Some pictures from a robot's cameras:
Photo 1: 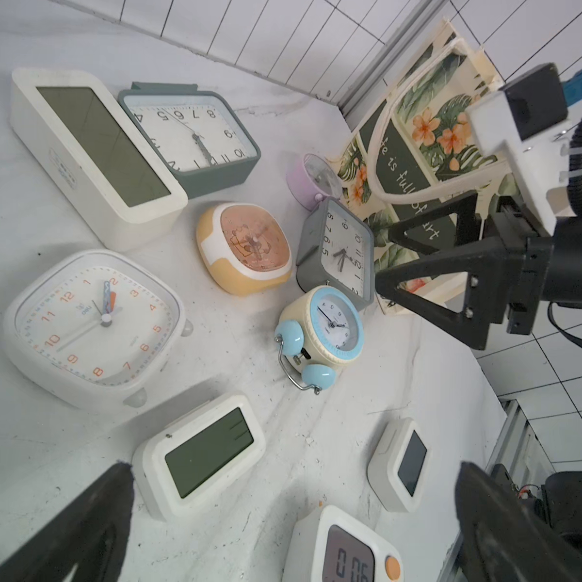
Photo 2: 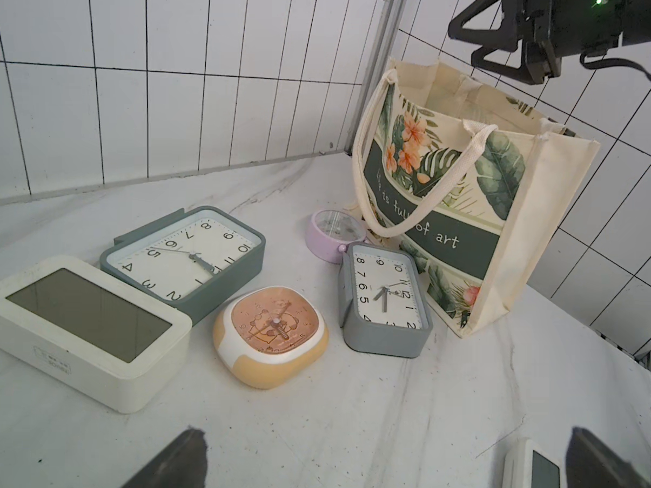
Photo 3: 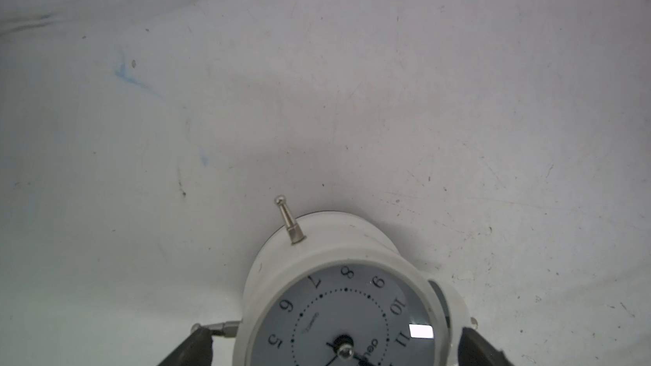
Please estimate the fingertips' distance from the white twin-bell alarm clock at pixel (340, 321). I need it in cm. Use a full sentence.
From the fingertips, the distance to the white twin-bell alarm clock at pixel (340, 321) comes to 0.8cm.
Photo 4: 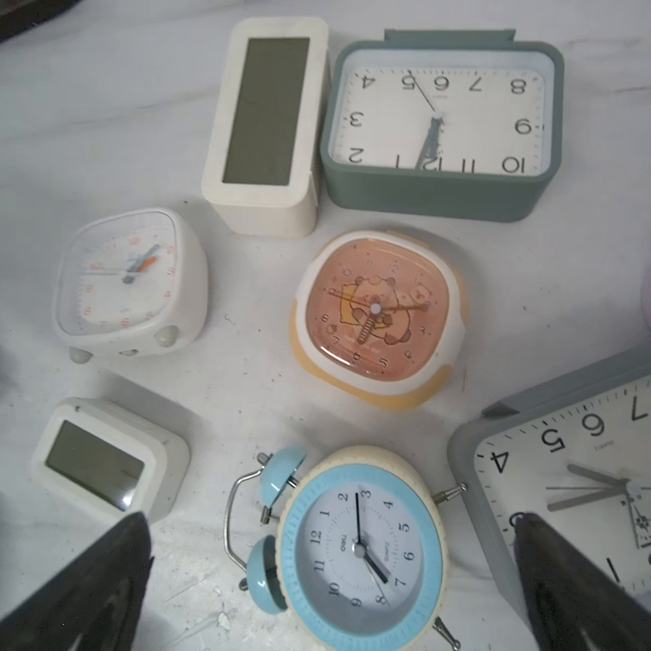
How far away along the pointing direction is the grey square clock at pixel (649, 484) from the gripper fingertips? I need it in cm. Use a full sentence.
The grey square clock at pixel (649, 484) lies ahead of the gripper tips, along the gripper axis, by 6.6cm.
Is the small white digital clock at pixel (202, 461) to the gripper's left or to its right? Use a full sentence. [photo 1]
The lateral correction needed for the small white digital clock at pixel (202, 461) is to the left.
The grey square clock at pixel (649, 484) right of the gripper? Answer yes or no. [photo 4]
yes
